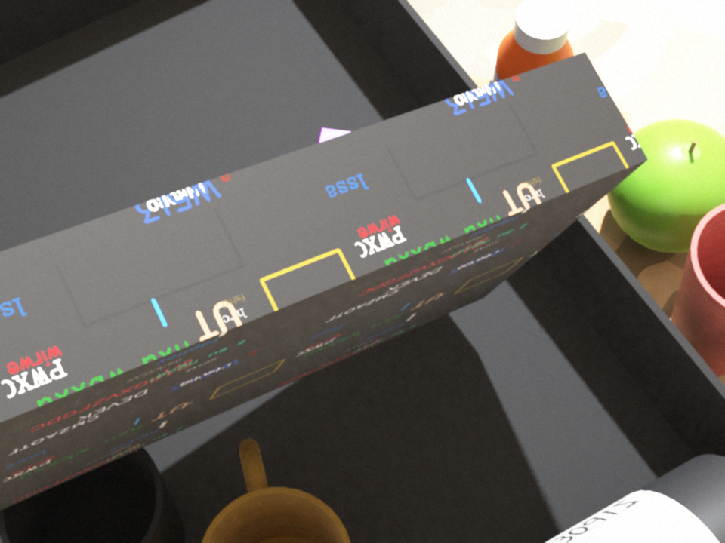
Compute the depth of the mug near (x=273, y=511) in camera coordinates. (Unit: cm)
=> It's roughly 57.0 centimeters from the lens.
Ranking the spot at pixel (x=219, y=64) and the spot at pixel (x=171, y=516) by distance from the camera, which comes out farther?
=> The spot at pixel (x=219, y=64), it's more distant.
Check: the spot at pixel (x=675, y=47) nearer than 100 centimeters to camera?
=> yes
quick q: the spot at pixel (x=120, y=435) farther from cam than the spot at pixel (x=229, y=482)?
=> no
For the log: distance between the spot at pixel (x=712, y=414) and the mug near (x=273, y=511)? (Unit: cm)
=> About 22.5 centimeters.
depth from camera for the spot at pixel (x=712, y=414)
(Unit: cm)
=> Its depth is about 59.3 centimeters.
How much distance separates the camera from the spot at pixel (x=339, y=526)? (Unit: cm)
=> It's roughly 53.8 centimeters from the lens.
